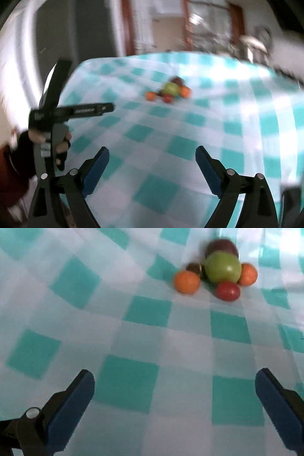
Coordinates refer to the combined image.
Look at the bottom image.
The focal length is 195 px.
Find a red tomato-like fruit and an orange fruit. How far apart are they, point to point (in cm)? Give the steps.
Red tomato-like fruit: pixel (227, 291), depth ≈ 29.2 cm
Orange fruit: pixel (186, 282), depth ≈ 28.3 cm
Difference across the image ≈ 6.5 cm
Depth difference = 29.2 - 28.3 = 0.9 cm
Total distance = √(difference across the image² + depth difference²) = √(6.5² + 0.9²) = 6.6 cm
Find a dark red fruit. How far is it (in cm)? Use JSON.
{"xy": [222, 246], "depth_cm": 33.7}
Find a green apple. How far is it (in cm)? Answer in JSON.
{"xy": [222, 267], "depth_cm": 30.1}
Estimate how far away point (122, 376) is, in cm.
17.9
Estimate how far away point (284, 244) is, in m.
0.389
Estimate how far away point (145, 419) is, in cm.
15.0
